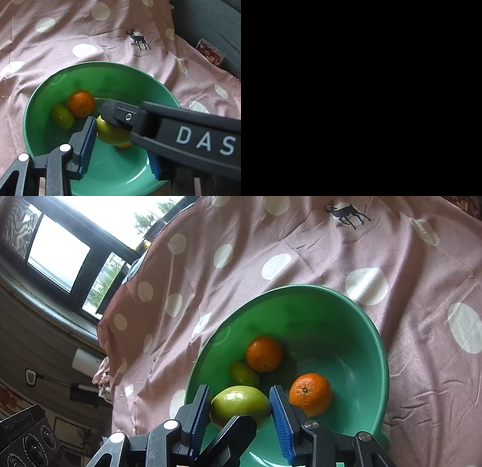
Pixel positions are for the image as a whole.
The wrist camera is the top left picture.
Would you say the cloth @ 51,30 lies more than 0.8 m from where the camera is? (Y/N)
N

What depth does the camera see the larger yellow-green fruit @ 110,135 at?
The photo places the larger yellow-green fruit @ 110,135 at a depth of 0.125 m.

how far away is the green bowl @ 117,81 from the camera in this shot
The photo places the green bowl @ 117,81 at a depth of 0.257 m.

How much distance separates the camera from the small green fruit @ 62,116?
The distance from the camera to the small green fruit @ 62,116 is 0.204 m.

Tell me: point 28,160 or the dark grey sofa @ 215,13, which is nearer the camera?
Of the two, point 28,160 and the dark grey sofa @ 215,13, the one nearest the camera is point 28,160.

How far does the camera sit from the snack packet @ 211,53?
The z-distance from the camera to the snack packet @ 211,53 is 0.458 m.

